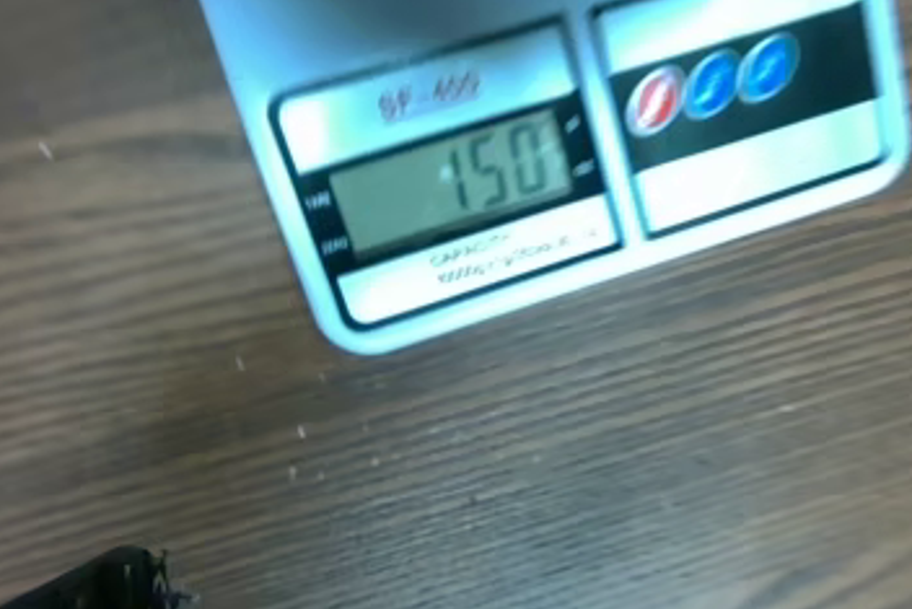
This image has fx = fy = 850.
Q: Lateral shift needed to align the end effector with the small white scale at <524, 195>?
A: Something like 13 millimeters to the left.
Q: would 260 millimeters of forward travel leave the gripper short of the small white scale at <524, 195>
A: no
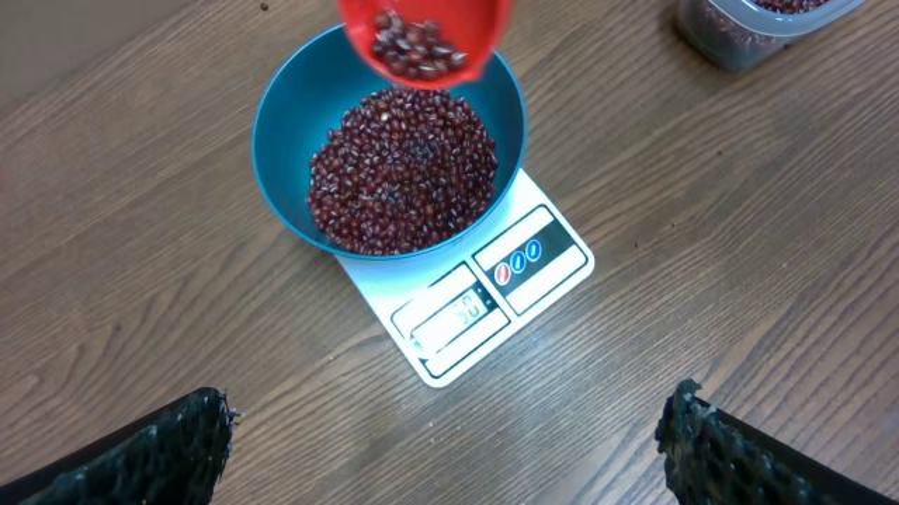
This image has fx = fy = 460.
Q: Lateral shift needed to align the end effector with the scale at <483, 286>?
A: Something like 24 millimeters to the right.
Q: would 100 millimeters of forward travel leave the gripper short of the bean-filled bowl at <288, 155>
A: yes
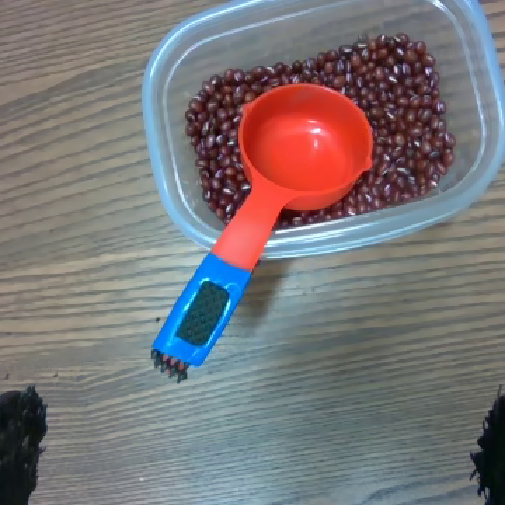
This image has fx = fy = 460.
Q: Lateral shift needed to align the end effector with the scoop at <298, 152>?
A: Something like 15 millimeters to the right.
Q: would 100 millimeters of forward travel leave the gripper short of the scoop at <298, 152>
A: yes
